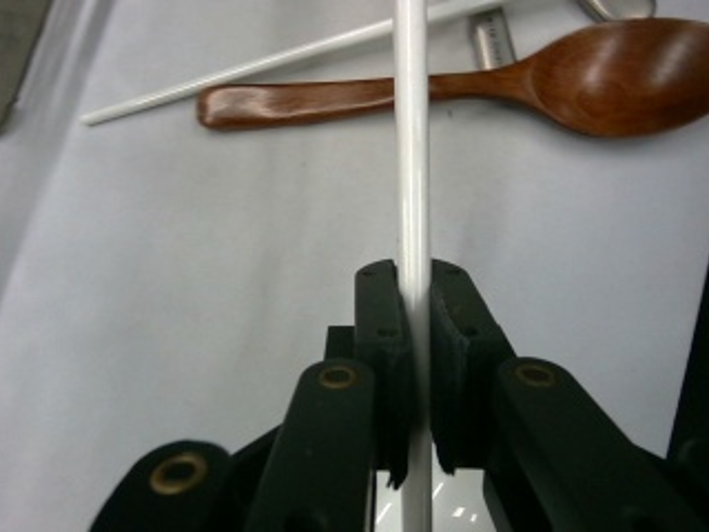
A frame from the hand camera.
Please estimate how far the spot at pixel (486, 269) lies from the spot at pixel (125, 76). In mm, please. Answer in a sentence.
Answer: They're about 155 millimeters apart.
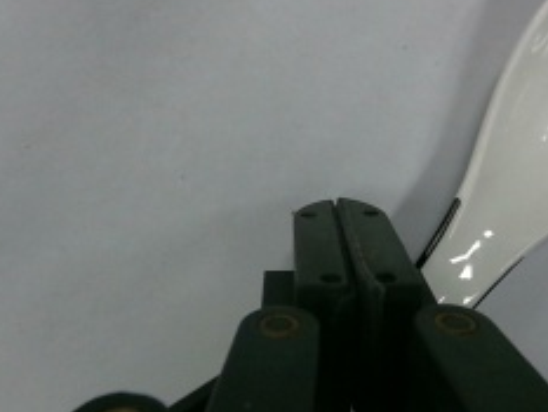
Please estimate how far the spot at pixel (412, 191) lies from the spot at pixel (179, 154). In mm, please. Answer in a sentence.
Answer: They're about 53 millimeters apart.
